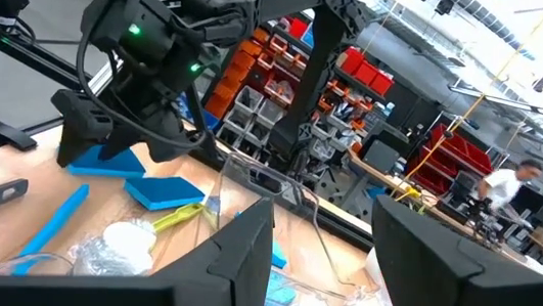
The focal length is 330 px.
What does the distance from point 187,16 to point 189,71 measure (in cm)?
5.9

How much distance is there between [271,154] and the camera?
0.700 m

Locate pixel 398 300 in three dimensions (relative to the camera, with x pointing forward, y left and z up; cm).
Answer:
(8.2, -3.2, -3.8)

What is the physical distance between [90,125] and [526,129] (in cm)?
577.2

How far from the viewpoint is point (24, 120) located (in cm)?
186.4

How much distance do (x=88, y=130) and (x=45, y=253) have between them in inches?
4.80

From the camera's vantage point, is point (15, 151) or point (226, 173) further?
point (226, 173)

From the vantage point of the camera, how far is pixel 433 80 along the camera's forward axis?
4.633 m

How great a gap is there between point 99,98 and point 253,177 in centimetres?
36.6

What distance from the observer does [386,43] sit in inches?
180.15

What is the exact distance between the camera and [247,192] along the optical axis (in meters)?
0.673

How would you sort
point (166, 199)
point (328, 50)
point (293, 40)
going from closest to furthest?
1. point (166, 199)
2. point (328, 50)
3. point (293, 40)

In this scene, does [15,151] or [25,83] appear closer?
[15,151]

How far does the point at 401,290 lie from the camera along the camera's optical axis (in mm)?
80

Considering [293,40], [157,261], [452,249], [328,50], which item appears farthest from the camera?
[293,40]

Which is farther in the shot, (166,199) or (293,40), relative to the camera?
(293,40)

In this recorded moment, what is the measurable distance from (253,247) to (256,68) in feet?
7.686

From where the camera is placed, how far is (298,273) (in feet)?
1.693

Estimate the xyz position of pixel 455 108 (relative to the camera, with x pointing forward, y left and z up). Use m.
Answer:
(4.639, -2.688, 0.642)

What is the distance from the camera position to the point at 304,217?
0.711m

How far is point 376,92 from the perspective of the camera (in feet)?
7.027

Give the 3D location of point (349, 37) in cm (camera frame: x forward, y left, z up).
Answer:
(54.9, -13.2, 19.6)

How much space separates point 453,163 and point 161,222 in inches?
180.24
